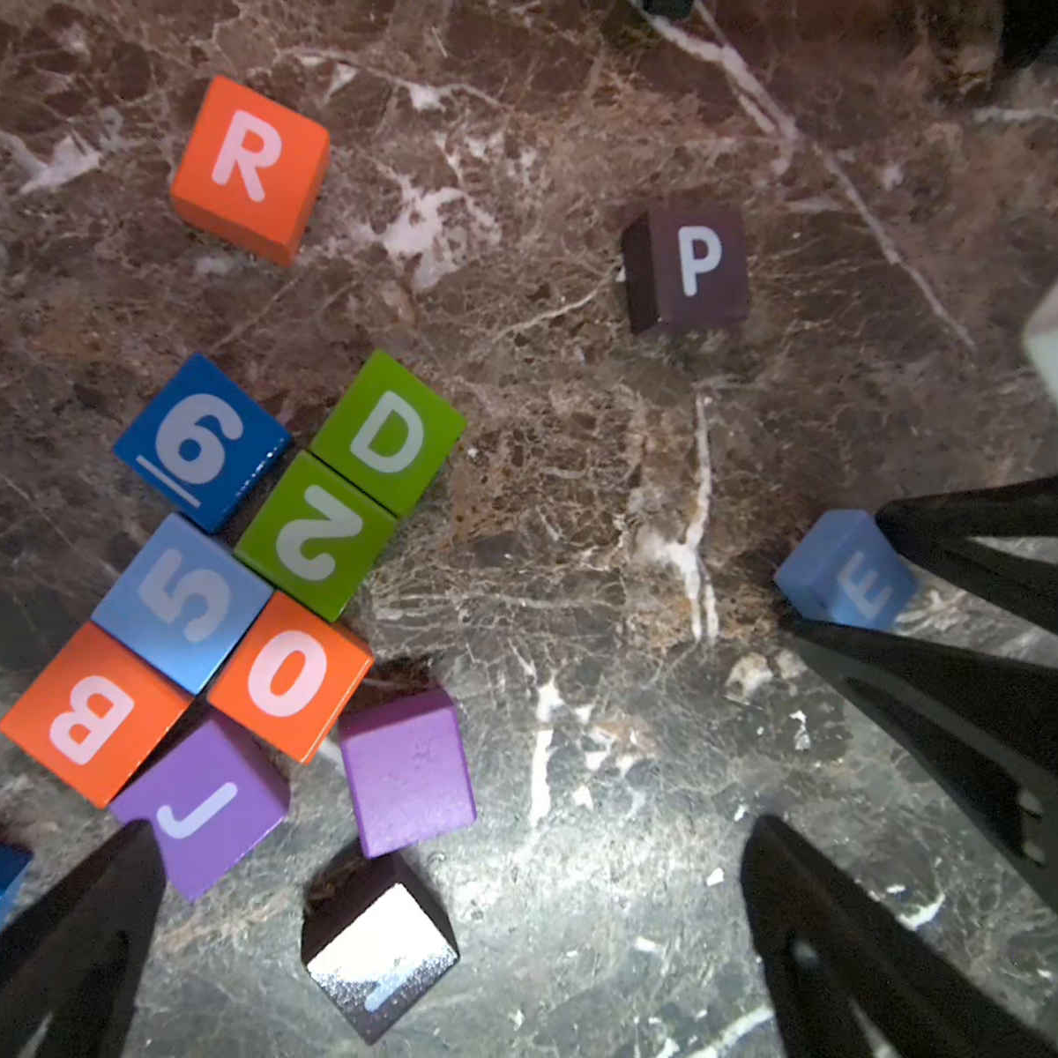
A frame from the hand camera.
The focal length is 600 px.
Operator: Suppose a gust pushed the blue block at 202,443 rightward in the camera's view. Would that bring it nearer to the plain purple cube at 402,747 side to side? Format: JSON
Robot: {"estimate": "yes"}
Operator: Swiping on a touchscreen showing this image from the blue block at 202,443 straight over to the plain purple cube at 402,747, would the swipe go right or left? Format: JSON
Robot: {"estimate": "right"}
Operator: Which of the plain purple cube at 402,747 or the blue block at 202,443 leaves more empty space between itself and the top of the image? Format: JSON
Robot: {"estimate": "the plain purple cube"}
